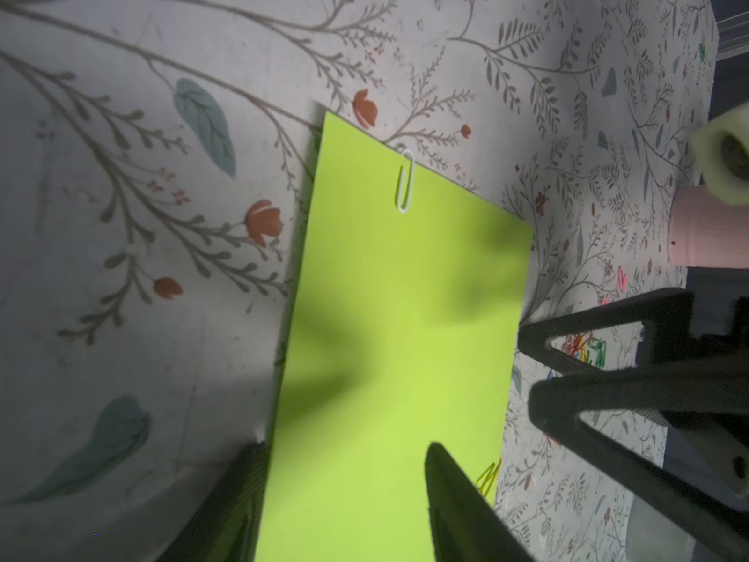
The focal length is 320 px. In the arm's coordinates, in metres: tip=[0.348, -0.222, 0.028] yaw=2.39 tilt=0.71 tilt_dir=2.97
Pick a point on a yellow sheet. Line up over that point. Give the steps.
Yellow sheet: pixel (408, 301)
Going straight down, the gripper lands at: (314, 433)
Gap right in the image ≈ 0.043 m
Gap up in the image ≈ 0.039 m
Image right, in the arm's axes = (cos(yaw), sin(yaw)) = (cos(2.39), sin(2.39)) = (-0.731, 0.683)
Image up, in the arm's axes = (-sin(yaw), cos(yaw)) = (-0.683, -0.731)
Move = gap right × image right + gap up × image up = 0.043 × (-0.731, 0.683) + 0.039 × (-0.683, -0.731) = (-0.058, 0.001) m
Goal = tip + move = (0.348, -0.222) + (-0.058, 0.001) = (0.290, -0.221) m
Distance to move = √((-0.058)² + 0.001²) = 0.058 m
Lined up before the move (within 0.02 m)? 0.058 ≥ 0.02, so no
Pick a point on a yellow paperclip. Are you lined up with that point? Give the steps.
Yellow paperclip: pixel (486, 481)
Going straight down, the gripper lands at: (314, 433)
Gap right in the image ≈ 0.110 m
Gap up in the image ≈ -0.063 m
Image right, in the arm's axes = (cos(yaw), sin(yaw)) = (cos(2.39), sin(2.39)) = (-0.731, 0.683)
Image up, in the arm's axes = (-sin(yaw), cos(yaw)) = (-0.683, -0.731)
Move = gap right × image right + gap up × image up = 0.110 × (-0.731, 0.683) + (-0.063) × (-0.683, -0.731) = (-0.037, 0.121) m
Goal = tip + move = (0.348, -0.222) + (-0.037, 0.121) = (0.311, -0.101) m
Distance to move = √((-0.037)² + 0.121²) = 0.127 m
Lined up (within 0.02 m)? 0.127 ≥ 0.02, so no
